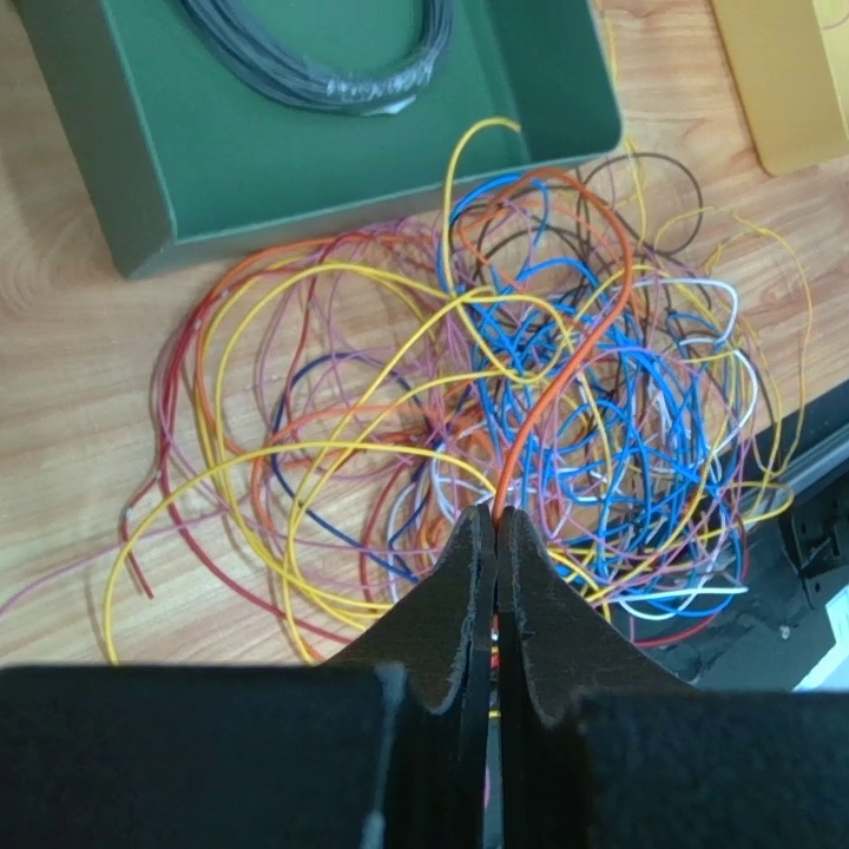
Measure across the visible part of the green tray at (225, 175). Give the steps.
Physical span ≈ 20.7 cm
Edge pixels: (68, 138), (619, 138)
Span in pixels = 619 - 68 = 551 px
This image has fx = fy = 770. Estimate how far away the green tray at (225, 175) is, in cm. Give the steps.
Depth = focal length × physical span / span in pixels = 770 × 20.7 / 551 = 28.9 cm
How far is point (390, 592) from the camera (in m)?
0.31
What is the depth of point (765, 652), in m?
0.45
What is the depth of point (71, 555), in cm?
24.2
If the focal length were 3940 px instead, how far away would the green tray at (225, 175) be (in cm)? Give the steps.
Depth = focal length × physical span / span in pixels = 3940 × 20.7 / 551 = 148.0 cm
